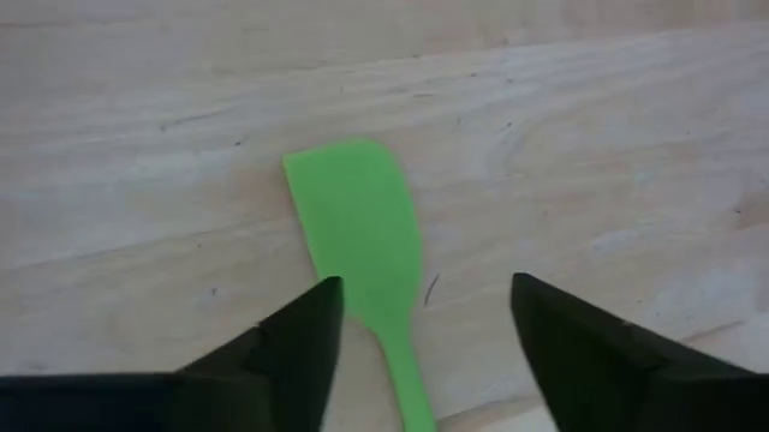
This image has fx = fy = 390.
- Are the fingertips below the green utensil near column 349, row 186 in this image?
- yes
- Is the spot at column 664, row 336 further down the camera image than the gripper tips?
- yes
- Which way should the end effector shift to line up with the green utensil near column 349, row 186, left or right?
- left
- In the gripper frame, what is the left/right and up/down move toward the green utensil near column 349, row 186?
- left: 2.3 cm and up: 2.3 cm
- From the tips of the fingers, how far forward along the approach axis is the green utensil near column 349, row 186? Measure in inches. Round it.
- 1 inch
